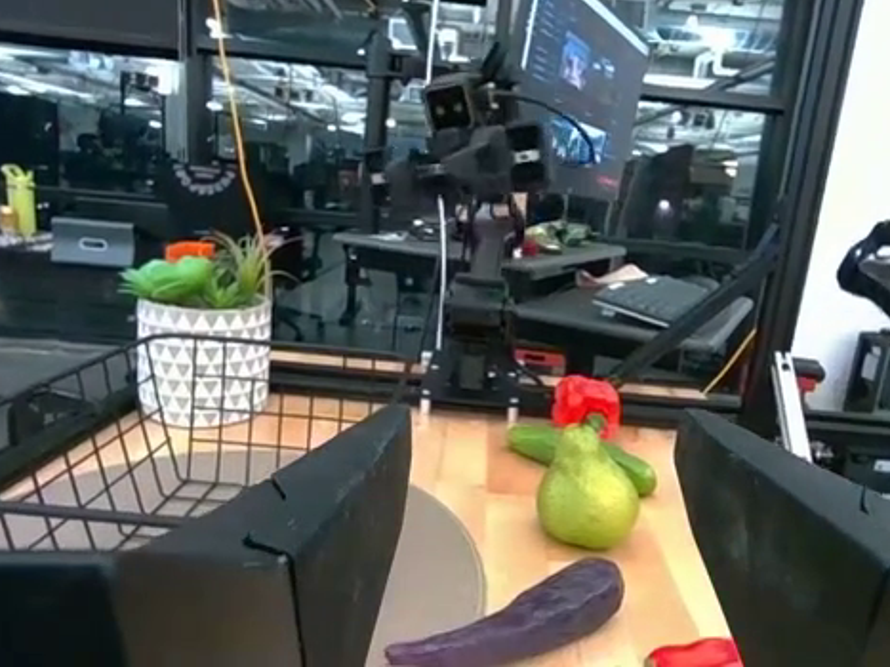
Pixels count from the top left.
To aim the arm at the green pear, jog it 6.4 centimeters to the right and 23.5 centimeters down.
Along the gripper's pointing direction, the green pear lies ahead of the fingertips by 32.1 centimeters.
